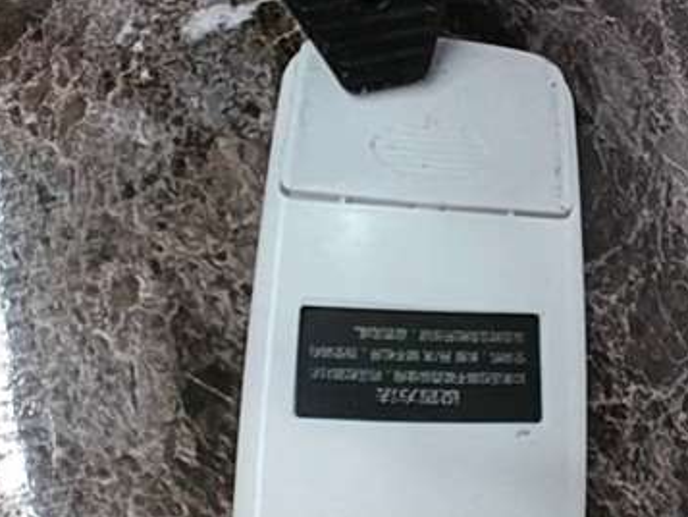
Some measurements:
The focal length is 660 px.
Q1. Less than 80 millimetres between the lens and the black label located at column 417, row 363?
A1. No

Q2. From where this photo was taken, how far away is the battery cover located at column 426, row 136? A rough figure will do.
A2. ~110 millimetres

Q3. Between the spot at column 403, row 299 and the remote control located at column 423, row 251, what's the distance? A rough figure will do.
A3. ~8 millimetres

